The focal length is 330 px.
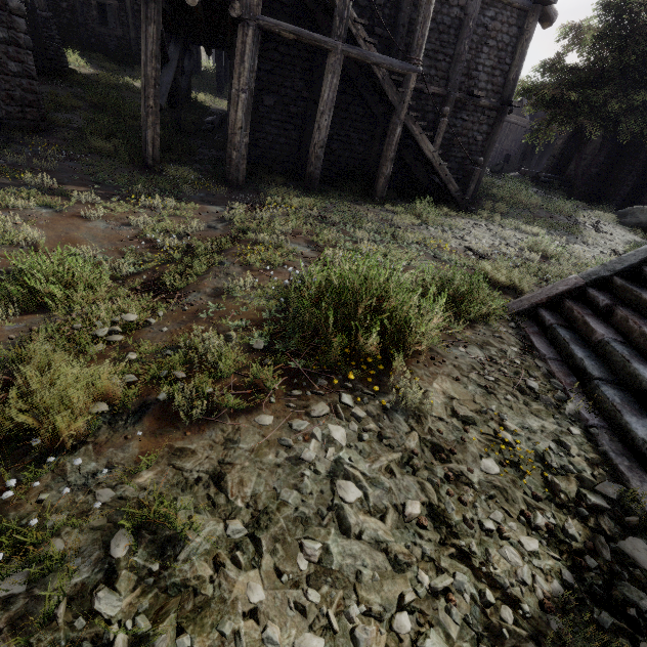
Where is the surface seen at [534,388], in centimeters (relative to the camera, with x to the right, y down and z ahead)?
(225, 69, 350)

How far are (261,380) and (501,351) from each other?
9.89ft

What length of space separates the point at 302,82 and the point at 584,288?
10.6 meters

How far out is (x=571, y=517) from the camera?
7.60ft

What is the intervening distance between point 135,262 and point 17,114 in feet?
25.3

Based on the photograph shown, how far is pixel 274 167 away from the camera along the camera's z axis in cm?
1188

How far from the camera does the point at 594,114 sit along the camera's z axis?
62.5 ft

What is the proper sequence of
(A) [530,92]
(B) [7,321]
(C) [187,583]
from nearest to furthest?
(C) [187,583], (B) [7,321], (A) [530,92]

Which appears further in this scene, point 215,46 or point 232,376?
point 215,46

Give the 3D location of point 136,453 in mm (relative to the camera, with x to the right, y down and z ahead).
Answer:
(-1214, 839, 2126)

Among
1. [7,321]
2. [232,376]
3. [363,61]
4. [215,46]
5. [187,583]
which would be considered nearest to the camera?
[187,583]

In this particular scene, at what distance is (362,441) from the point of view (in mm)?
2535

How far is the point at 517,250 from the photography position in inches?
348

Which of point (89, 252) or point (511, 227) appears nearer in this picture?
point (89, 252)

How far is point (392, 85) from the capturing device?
31.4ft

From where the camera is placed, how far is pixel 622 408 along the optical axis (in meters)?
3.13

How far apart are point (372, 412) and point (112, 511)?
74.6 inches

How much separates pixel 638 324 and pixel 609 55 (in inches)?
907

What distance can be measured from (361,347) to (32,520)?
2.53 m

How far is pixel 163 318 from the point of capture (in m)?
3.56

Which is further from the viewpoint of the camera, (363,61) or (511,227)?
(511,227)

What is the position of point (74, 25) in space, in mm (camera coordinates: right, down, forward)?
(-13165, -15749, 17123)

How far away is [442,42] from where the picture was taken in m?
11.2
